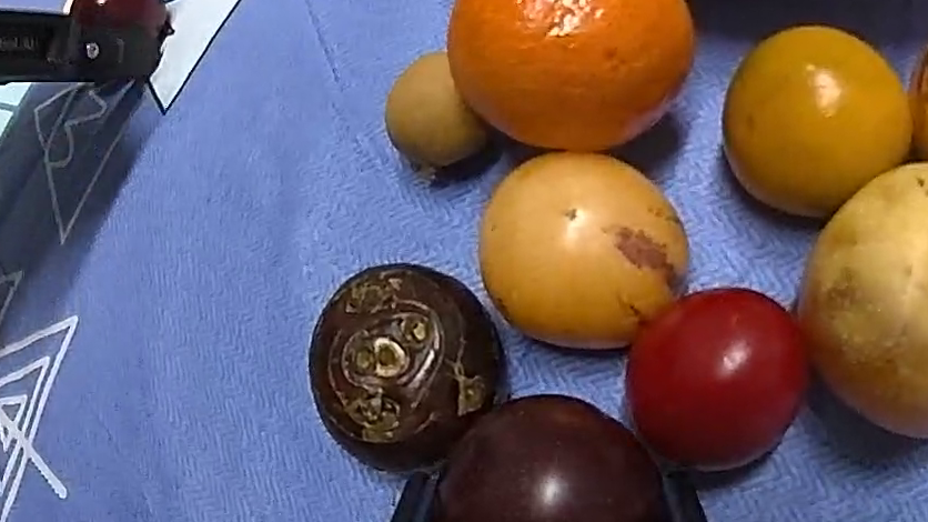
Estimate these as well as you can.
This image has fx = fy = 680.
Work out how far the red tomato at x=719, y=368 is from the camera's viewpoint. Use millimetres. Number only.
108

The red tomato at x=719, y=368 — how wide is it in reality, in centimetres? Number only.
3.1

